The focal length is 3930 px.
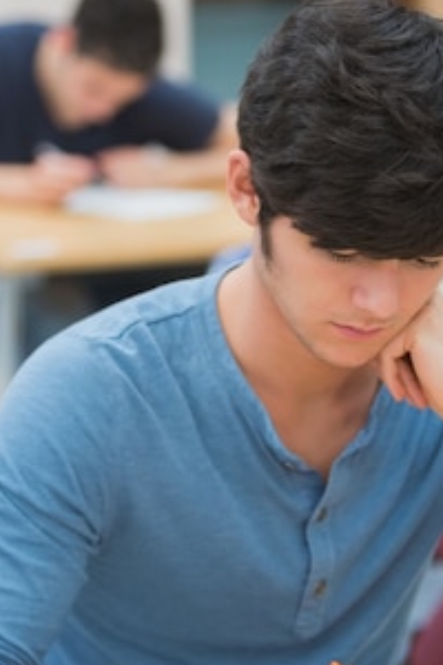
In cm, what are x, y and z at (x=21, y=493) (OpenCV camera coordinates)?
(-15, 12, 292)

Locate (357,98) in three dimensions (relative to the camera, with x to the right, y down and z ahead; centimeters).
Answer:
(10, -16, 277)

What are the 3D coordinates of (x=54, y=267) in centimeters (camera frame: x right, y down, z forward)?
(-30, -12, 711)

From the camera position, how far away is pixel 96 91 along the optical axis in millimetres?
8306

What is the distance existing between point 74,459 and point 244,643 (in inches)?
11.0

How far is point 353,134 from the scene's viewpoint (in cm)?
276

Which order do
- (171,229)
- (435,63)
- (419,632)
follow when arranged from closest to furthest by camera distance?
(435,63) < (419,632) < (171,229)

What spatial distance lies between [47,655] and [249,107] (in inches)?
21.7

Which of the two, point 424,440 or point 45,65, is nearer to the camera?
point 424,440

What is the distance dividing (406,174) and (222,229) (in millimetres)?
4934

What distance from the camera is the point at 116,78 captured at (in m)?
8.26

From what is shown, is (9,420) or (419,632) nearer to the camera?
(9,420)

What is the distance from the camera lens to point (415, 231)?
2.79m

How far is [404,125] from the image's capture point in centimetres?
276

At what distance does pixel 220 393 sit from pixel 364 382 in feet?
0.62

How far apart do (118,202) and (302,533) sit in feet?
16.7

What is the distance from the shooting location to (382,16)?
112 inches

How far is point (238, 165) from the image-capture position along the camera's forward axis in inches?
116

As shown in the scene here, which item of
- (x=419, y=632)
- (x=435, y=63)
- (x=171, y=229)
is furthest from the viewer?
(x=171, y=229)

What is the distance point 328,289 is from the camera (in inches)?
114

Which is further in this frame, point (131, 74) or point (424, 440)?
point (131, 74)

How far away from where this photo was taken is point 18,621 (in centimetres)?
291

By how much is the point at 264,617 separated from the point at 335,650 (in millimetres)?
103
